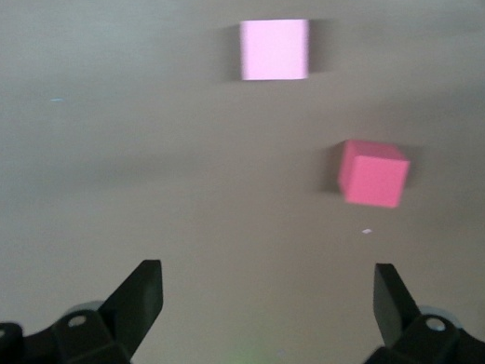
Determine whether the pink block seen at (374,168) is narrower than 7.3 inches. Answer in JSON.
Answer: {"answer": true}
